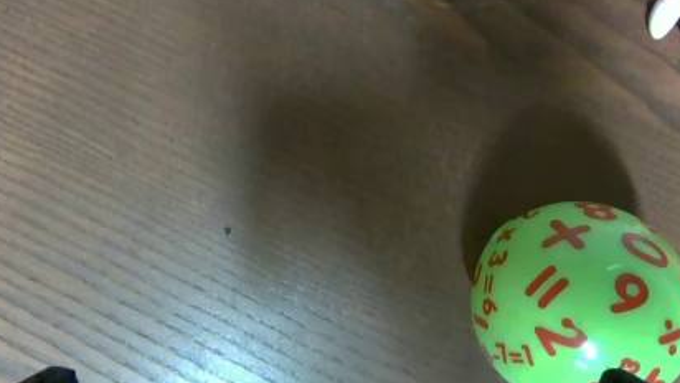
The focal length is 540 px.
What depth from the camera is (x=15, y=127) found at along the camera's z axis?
8.03 inches

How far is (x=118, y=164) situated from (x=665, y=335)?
0.624ft

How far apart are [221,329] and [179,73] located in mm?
100

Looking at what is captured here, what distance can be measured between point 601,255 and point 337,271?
0.308 feet

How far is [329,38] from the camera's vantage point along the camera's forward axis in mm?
210

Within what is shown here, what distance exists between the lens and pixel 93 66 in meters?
0.206

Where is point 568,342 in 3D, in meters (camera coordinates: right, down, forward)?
(0.062, 0.041, 0.146)

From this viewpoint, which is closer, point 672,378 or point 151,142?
point 672,378

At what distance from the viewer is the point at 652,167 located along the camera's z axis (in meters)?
0.211

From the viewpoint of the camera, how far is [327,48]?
0.687 feet

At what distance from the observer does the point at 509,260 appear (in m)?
0.165

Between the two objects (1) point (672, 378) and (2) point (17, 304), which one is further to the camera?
(2) point (17, 304)

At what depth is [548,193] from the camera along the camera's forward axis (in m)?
0.210

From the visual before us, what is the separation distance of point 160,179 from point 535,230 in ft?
0.446

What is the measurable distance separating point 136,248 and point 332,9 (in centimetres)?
12.0

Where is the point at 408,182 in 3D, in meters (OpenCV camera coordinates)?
(0.026, -0.003, 0.208)

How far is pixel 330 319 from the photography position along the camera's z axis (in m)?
0.205

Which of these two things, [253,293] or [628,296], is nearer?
[628,296]

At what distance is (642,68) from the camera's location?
213 millimetres

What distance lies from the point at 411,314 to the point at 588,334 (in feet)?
0.243

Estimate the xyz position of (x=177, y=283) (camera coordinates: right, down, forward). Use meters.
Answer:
(-0.063, 0.035, 0.204)
